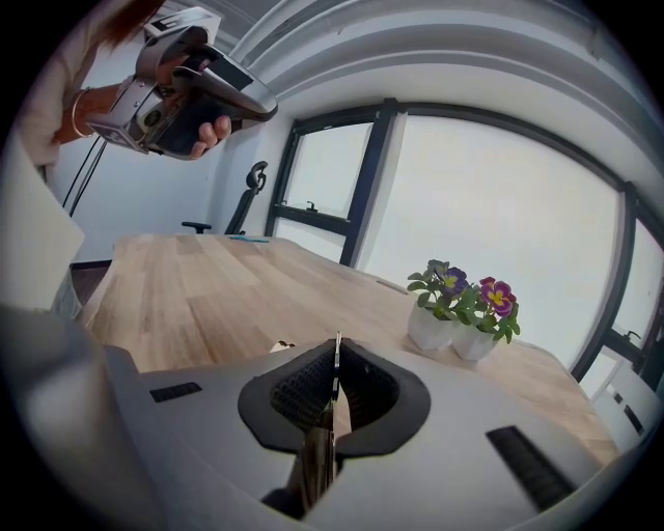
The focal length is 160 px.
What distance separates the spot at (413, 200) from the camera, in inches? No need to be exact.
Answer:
31
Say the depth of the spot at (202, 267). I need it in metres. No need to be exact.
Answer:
0.30
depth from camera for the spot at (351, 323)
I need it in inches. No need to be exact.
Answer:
11
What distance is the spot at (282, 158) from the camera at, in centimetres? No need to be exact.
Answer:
123
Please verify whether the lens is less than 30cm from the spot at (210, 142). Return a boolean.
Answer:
true
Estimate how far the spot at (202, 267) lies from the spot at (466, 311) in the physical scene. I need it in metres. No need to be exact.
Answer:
0.51
